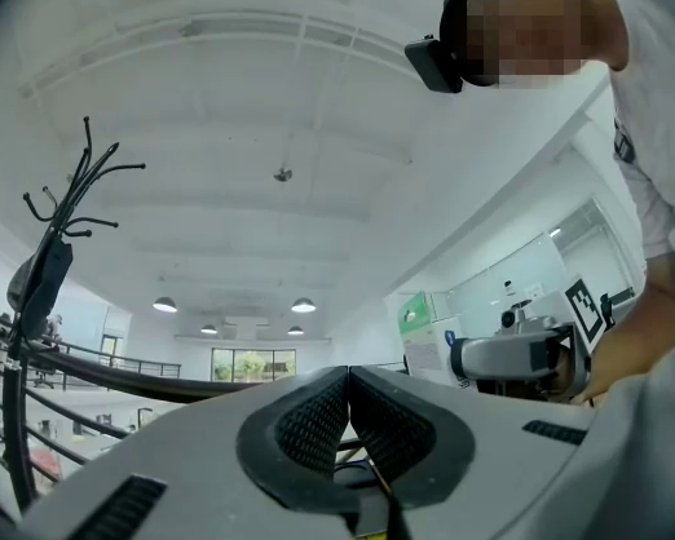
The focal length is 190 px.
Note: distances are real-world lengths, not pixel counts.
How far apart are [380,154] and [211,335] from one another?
785.1 cm

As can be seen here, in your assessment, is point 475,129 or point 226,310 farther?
point 226,310

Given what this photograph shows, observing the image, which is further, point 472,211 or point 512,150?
point 472,211

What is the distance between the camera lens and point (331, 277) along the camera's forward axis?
236.26 inches

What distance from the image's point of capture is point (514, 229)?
9.647 ft

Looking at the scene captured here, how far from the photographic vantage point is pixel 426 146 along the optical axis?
249.4cm

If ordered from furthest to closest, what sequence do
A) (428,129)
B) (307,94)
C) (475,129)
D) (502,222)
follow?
(502,222)
(428,129)
(307,94)
(475,129)

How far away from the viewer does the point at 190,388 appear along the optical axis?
47.3 centimetres

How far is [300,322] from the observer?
784.1 centimetres

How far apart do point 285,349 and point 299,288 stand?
2.902m

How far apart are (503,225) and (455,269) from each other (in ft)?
5.055

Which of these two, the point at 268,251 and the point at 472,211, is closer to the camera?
the point at 472,211

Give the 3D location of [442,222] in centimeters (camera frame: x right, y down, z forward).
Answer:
(134.7, -61.6, 229.6)

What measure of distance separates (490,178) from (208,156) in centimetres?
373.7

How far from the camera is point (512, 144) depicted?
1310 millimetres

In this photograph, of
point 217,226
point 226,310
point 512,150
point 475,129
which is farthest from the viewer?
point 226,310

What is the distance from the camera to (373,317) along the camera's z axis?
15.495 feet

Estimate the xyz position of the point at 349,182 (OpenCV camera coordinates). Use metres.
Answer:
(0.207, -1.541, 3.295)

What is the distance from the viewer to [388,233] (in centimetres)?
355.4

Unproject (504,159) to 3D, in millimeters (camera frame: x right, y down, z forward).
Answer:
(1632, -1111, 1417)

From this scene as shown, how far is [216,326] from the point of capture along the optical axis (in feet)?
21.952

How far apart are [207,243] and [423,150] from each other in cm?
482.2

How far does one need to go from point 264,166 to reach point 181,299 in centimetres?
574.1
